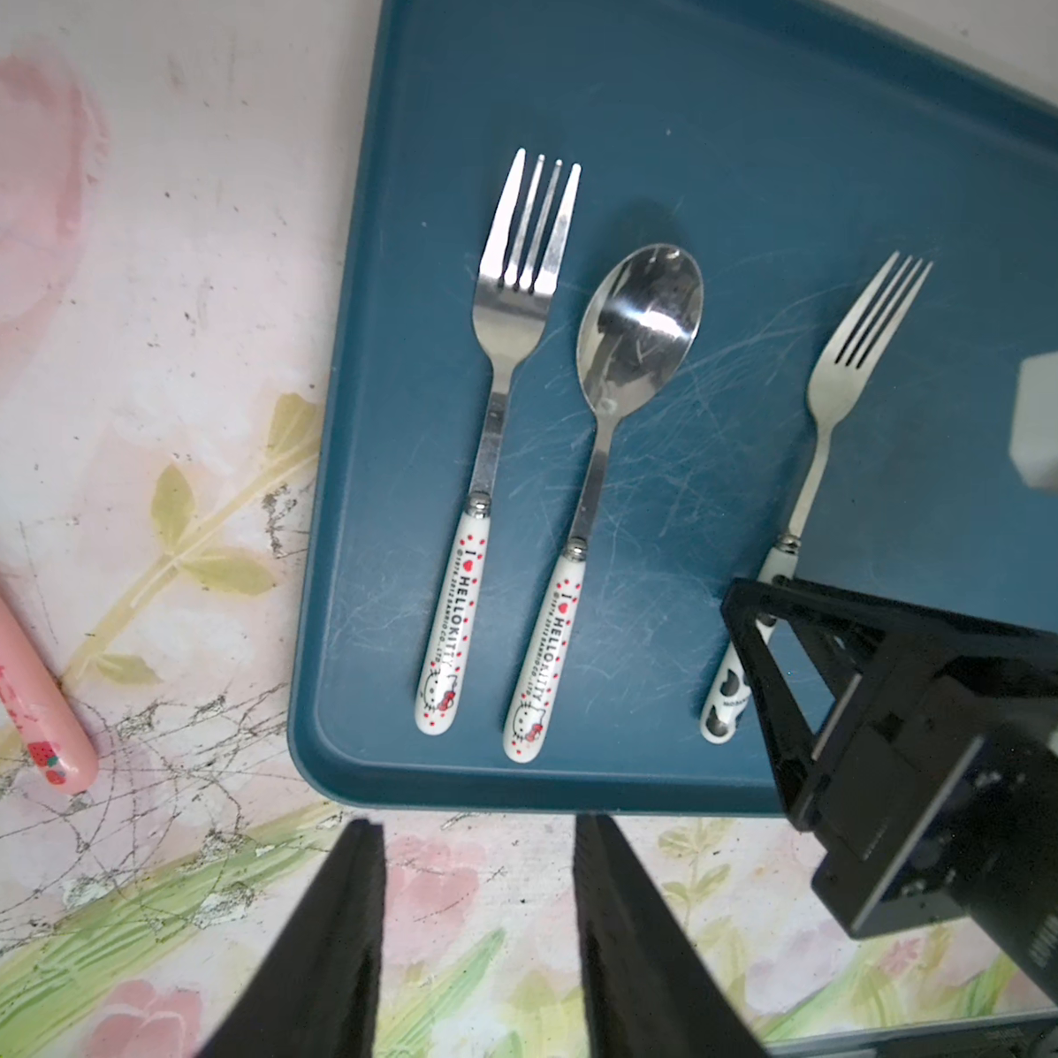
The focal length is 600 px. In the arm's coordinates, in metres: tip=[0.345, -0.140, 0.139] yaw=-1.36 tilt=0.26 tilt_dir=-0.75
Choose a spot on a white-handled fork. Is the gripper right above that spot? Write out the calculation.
White-handled fork: pixel (853, 353)
Going straight down, the gripper lands at: (409, 558)
Error right in the picture ≈ 0.157 m
Error up in the picture ≈ 0.063 m
Picture right, in the arm's axes = (cos(yaw), sin(yaw)) = (cos(-1.36), sin(-1.36)) = (0.209, -0.978)
Picture up, in the arm's axes = (-sin(yaw), cos(yaw)) = (0.978, 0.209)
Move = error right × picture right + error up × picture up = 0.157 × (0.209, -0.978) + 0.063 × (0.978, 0.209) = (0.094, -0.140) m
Goal = tip + move = (0.345, -0.140) + (0.094, -0.140) = (0.439, -0.280) m
Distance to move = √(0.094² + (-0.140)²) = 0.169 m
Lined up (within 0.02 m)? 0.169 ≥ 0.02, so no
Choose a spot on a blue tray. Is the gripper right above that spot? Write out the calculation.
Blue tray: pixel (770, 135)
Going straight down, the gripper lands at: (409, 558)
Error right in the picture ≈ 0.115 m
Error up in the picture ≈ 0.124 m
Picture right, in the arm's axes = (cos(yaw), sin(yaw)) = (cos(-1.36), sin(-1.36)) = (0.209, -0.978)
Picture up, in the arm's axes = (-sin(yaw), cos(yaw)) = (0.978, 0.209)
Move = error right × picture right + error up × picture up = 0.115 × (0.209, -0.978) + 0.124 × (0.978, 0.209) = (0.145, -0.087) m
Goal = tip + move = (0.345, -0.140) + (0.145, -0.087) = (0.490, -0.227) m
Distance to move = √(0.145² + (-0.087)²) = 0.169 m
Lined up (within 0.02 m)? 0.169 ≥ 0.02, so no
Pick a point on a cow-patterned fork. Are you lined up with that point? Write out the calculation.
Cow-patterned fork: pixel (517, 282)
Going straight down, the gripper lands at: (409, 558)
Error right in the picture ≈ 0.035 m
Error up in the picture ≈ 0.083 m
Picture right, in the arm's axes = (cos(yaw), sin(yaw)) = (cos(-1.36), sin(-1.36)) = (0.209, -0.978)
Picture up, in the arm's axes = (-sin(yaw), cos(yaw)) = (0.978, 0.209)
Move = error right × picture right + error up × picture up = 0.035 × (0.209, -0.978) + 0.083 × (0.978, 0.209) = (0.088, -0.017) m
Goal = tip + move = (0.345, -0.140) + (0.088, -0.017) = (0.433, -0.157) m
Distance to move = √(0.088² + (-0.017)²) = 0.090 m
Lined up (within 0.02 m)? 0.090 ≥ 0.02, so no
